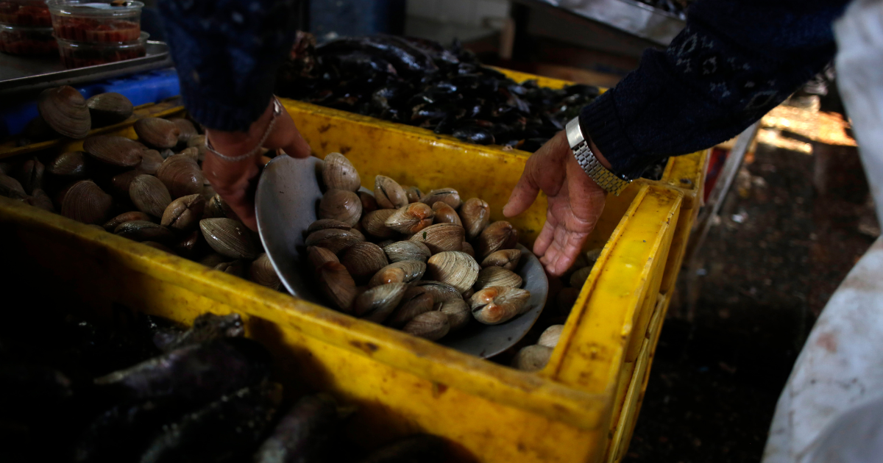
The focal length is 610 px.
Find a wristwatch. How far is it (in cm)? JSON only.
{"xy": [592, 162], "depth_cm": 60.8}
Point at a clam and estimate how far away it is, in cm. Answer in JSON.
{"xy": [144, 231], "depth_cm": 57.8}
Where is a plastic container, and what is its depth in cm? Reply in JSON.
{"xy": [100, 51], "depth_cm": 82.6}
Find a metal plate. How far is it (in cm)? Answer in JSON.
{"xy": [293, 269], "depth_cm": 54.6}
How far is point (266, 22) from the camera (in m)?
0.41
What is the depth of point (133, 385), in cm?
41.5
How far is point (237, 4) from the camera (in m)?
0.40
